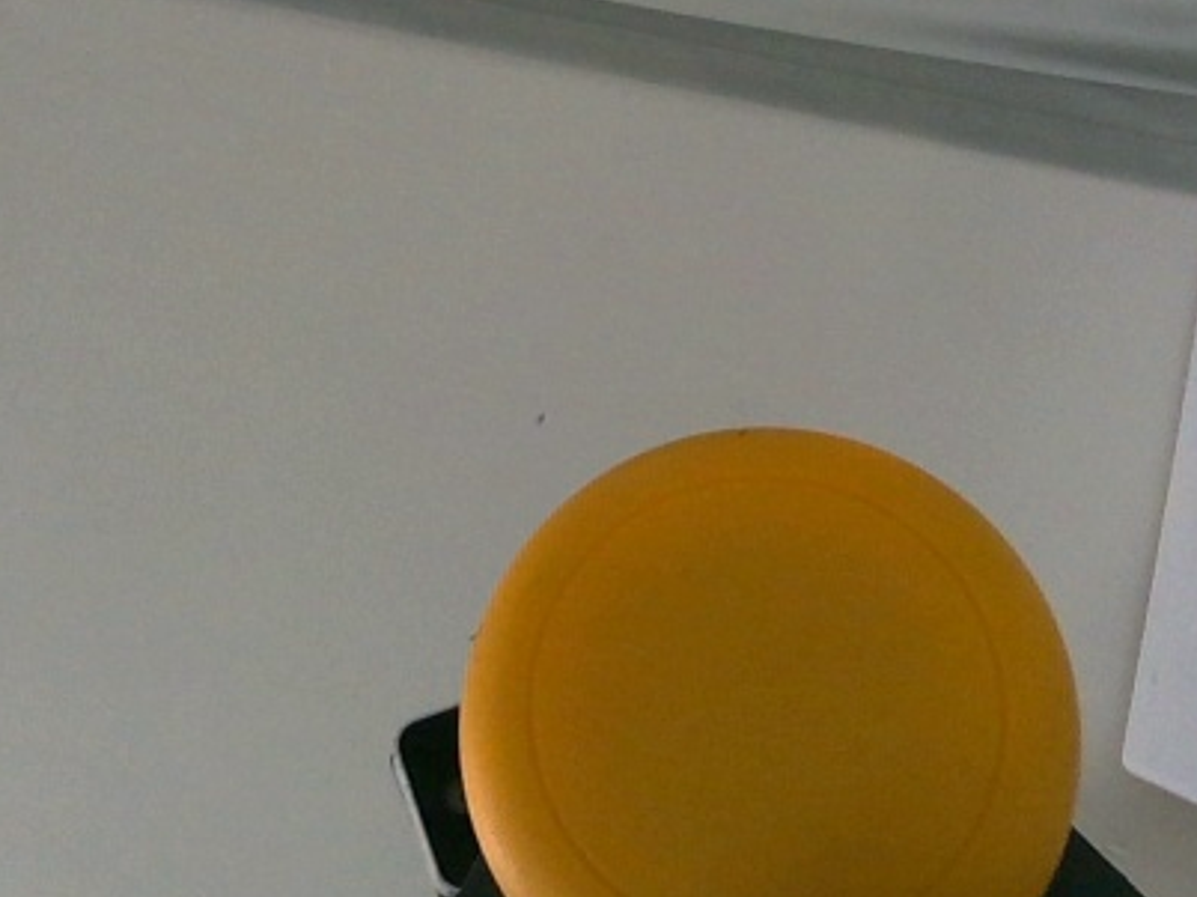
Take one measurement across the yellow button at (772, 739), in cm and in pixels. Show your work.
True size ≈ 3.5 cm
Opposite edges: (463, 739), (1076, 739)
Size in pixels = 1076 - 463 = 613 px
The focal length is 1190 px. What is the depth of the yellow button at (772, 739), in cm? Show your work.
Distance = focal length · true size / size in pixels = 1190 · 3.5 / 613 = 6.8 cm
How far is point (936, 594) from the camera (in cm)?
6.7
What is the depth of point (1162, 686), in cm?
68.5
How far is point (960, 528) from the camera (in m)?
0.07
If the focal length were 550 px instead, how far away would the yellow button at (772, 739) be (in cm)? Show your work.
Distance = focal length · true size / size in pixels = 550 · 3.5 / 613 = 3.1 cm
